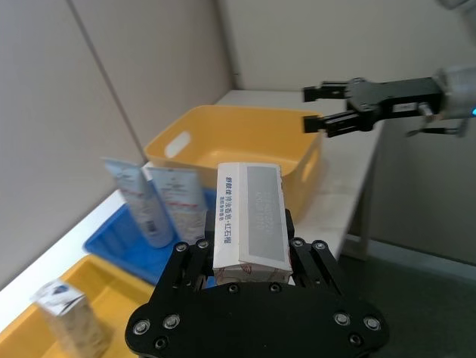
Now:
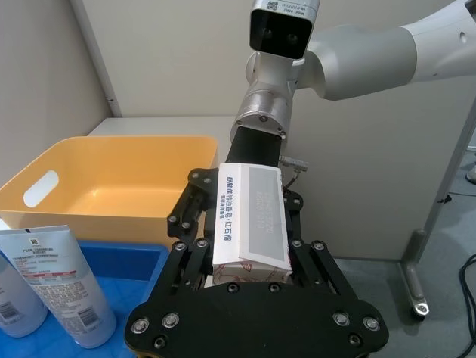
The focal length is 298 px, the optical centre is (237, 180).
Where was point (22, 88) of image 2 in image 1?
[171, 64]
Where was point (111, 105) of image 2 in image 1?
[236, 79]
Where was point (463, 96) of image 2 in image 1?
out of view
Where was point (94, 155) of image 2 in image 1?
[218, 121]
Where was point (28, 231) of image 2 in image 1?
[170, 170]
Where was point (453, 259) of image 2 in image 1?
out of view
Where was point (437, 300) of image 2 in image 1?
out of view
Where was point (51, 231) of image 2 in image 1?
[184, 173]
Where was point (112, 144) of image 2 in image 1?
[233, 113]
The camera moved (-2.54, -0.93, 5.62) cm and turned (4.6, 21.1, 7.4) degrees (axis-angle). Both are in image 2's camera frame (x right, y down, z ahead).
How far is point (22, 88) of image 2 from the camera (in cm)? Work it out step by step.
Same point in image 1: (171, 64)
Lens distortion: small
Corrected for the turn = (171, 64) rotated by (-4.6, -21.1, -7.4) degrees = (27, 92)
Disparity in x = 27 - 22 = 5 px, too small to triangulate
Depth ~ 58.1 cm
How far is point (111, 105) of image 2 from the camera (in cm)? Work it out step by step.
Same point in image 1: (236, 79)
Lens distortion: small
Corrected for the turn = (236, 79) rotated by (-4.6, -21.1, -7.4) degrees = (110, 107)
Disparity in y = 107 - 105 = 2 px, too small to triangulate
Depth ~ 86.1 cm
